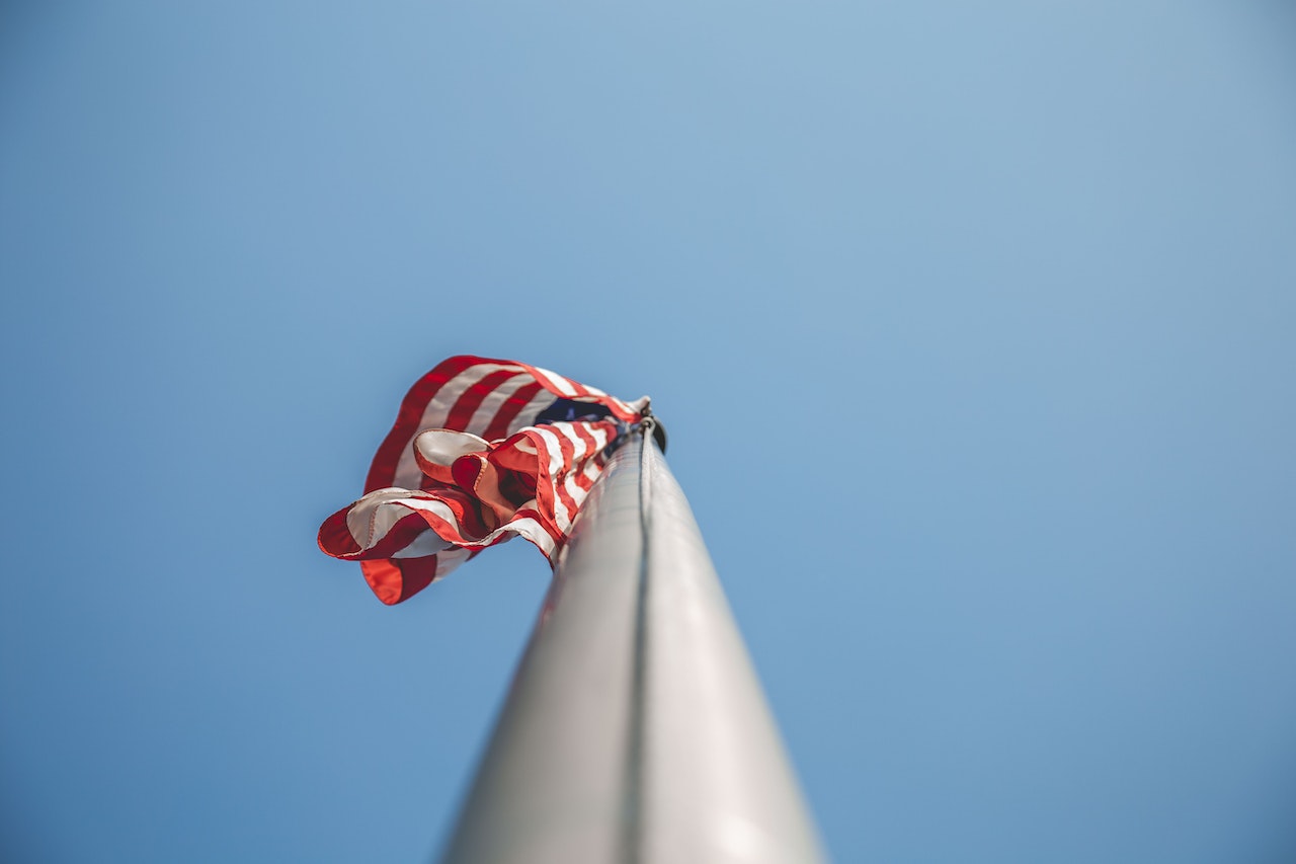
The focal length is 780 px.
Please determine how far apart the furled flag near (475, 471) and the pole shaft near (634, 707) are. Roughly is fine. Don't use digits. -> one hundred ninety-six centimetres
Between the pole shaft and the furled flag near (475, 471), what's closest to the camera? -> the pole shaft
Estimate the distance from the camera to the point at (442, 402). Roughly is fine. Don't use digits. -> three hundred fifty-seven centimetres
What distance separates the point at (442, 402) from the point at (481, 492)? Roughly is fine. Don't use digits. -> ninety-one centimetres
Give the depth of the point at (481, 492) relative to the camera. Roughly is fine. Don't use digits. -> two hundred eighty centimetres
